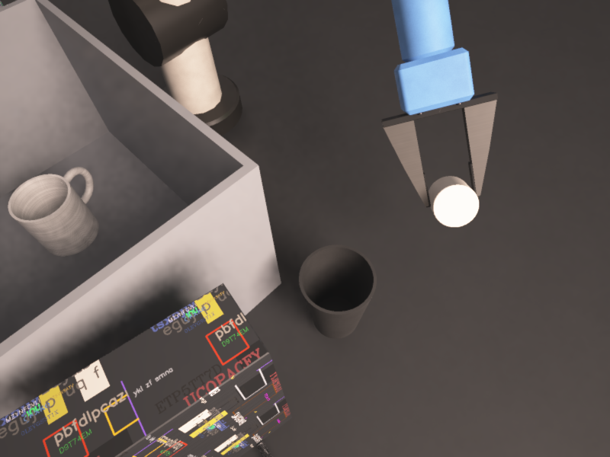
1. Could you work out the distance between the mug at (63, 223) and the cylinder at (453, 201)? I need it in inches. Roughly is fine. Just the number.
18
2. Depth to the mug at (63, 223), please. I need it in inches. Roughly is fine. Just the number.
21
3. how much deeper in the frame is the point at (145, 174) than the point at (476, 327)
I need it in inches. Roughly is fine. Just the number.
6
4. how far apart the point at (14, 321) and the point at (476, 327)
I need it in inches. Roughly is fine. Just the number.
22
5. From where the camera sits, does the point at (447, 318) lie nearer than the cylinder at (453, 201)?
no
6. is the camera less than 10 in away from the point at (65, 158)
no
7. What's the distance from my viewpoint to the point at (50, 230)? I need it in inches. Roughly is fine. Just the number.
21
